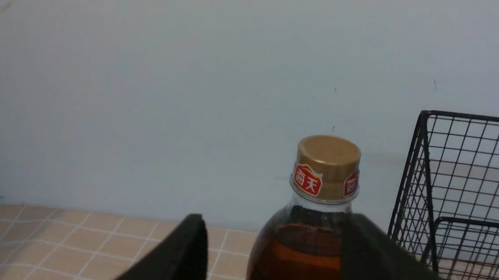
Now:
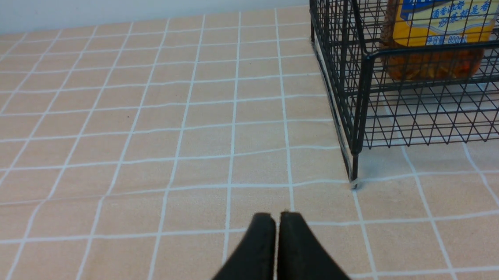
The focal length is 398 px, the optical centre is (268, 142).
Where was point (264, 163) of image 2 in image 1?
out of view
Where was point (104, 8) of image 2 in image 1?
[167, 212]
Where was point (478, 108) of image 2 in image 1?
out of view
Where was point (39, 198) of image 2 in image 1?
out of view
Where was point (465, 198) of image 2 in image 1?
out of view
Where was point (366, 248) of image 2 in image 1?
out of view
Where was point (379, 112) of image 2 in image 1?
out of view
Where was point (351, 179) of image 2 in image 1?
out of view
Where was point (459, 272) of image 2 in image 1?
out of view
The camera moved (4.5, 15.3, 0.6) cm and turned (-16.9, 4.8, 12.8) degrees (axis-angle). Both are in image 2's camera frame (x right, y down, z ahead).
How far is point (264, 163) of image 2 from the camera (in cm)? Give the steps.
In image 1: out of view, so can't triangulate
Depth ~ 32.9 cm
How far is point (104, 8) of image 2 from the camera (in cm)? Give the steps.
In image 1: (167, 212)
Lens distortion: small
With the camera's turn undone = (167, 212) rotated by (16.9, -4.8, -12.8) degrees = (138, 119)
Shift in y = 119 - 8 = 111 px
Pixels from centre = 119 - 142 = -23 px
Depth = (focal length * move down - pixels from centre * move ahead) / shift = (398 * 15.3 - (-23) * 0.6) / 111 = (6089.4 - (-13.8)) / 111 = 6103.2 / 111 = 55.0 cm
